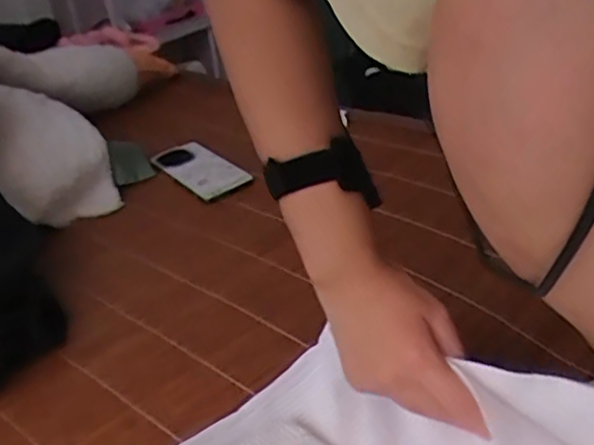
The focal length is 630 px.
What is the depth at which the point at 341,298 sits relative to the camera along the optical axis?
1.416 ft

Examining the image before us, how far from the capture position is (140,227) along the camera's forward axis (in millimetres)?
753

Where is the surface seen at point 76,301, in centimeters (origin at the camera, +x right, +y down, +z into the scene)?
(-22.2, 8.0, 63.9)

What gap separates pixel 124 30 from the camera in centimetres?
131.7

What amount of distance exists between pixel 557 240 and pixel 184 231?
547 millimetres

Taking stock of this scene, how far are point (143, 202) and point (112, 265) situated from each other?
0.12 metres

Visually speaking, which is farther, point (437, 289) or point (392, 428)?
point (437, 289)

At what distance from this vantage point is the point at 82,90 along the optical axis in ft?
3.09

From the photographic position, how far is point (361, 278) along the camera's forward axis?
425 millimetres

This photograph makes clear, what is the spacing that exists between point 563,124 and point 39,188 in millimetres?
655

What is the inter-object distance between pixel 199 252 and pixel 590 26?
0.56m

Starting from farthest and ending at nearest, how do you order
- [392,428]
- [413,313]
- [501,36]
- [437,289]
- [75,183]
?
[75,183], [437,289], [392,428], [413,313], [501,36]

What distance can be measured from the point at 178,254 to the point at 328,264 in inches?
12.14

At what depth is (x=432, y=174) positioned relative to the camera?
0.82 meters

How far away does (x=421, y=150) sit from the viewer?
2.715ft

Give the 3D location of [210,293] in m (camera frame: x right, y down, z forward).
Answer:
(-0.088, 0.073, 0.641)

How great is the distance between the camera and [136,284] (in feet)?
2.16

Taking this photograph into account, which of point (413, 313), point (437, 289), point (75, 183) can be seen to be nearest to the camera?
point (413, 313)

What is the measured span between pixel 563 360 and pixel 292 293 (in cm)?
25.7

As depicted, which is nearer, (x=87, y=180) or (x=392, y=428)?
(x=392, y=428)

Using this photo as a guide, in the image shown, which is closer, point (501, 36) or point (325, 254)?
point (501, 36)

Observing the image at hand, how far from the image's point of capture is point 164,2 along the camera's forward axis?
57.36 inches

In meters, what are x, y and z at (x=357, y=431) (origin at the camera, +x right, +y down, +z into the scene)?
(0.046, 0.158, 0.477)
